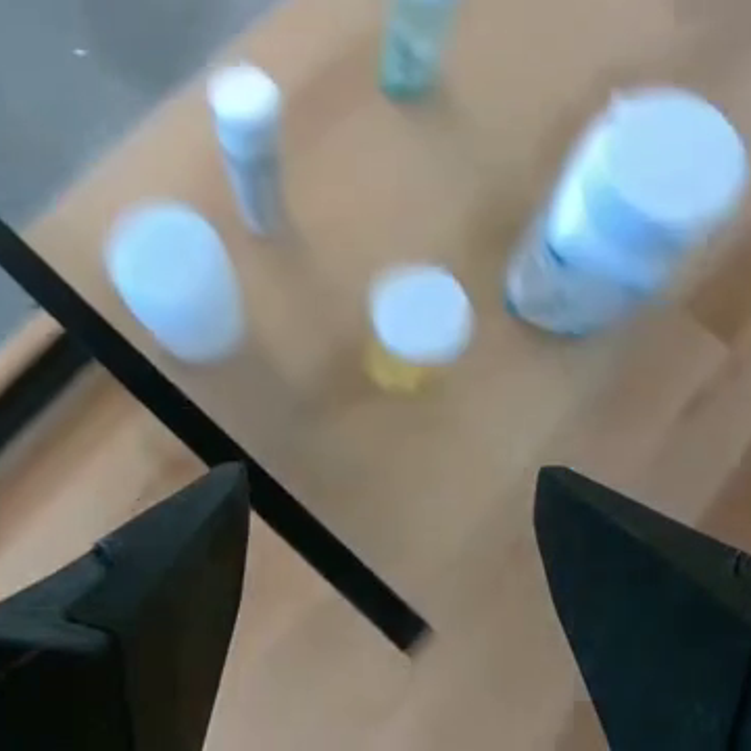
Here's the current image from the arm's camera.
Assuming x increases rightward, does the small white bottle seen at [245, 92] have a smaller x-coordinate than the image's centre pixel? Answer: yes
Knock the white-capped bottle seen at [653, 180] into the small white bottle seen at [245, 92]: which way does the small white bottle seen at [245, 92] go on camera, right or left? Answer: left
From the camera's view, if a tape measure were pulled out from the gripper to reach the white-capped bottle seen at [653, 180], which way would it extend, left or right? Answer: right
